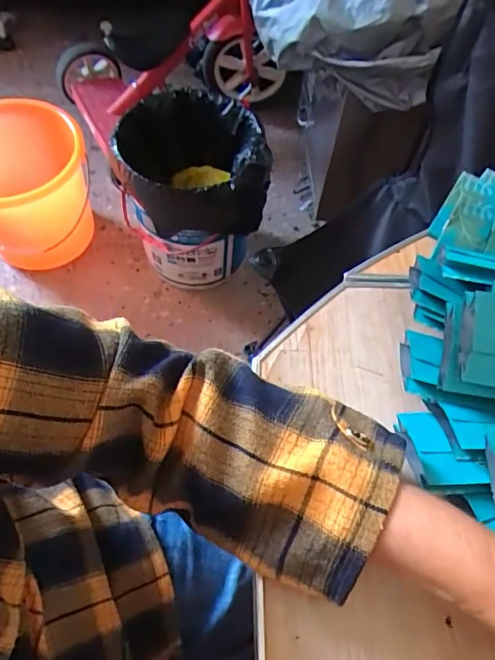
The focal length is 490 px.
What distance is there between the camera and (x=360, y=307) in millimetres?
380

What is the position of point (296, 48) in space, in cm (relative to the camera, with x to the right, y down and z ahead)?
(8.7, -50.3, 87.7)

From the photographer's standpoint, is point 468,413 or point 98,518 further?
point 98,518

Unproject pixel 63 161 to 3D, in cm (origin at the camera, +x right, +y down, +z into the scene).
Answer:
(-43.3, -39.5, 115.4)

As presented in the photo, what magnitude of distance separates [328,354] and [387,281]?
82mm

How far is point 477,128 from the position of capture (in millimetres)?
828

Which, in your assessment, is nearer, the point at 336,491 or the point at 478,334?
the point at 336,491

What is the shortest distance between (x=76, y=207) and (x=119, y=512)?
0.90 meters

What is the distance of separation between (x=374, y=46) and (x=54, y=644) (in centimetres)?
91.3

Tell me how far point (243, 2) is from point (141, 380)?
142.9 cm

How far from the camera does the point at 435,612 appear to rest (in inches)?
10.87

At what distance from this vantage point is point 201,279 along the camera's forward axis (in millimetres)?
1237

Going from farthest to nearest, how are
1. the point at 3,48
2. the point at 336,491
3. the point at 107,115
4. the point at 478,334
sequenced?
1. the point at 3,48
2. the point at 107,115
3. the point at 478,334
4. the point at 336,491

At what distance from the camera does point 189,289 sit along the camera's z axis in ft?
4.21

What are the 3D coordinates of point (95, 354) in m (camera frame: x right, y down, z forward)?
(-0.080, 0.013, 0.257)

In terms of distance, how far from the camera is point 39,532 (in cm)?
37.8

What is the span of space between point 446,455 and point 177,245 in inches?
34.95

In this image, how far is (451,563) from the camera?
0.21 metres

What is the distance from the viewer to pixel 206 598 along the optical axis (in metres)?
0.46

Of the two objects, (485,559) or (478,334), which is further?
(478,334)

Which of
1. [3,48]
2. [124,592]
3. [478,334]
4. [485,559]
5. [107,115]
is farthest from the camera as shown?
[3,48]

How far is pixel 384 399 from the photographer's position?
33.6 cm

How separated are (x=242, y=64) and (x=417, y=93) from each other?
796 millimetres
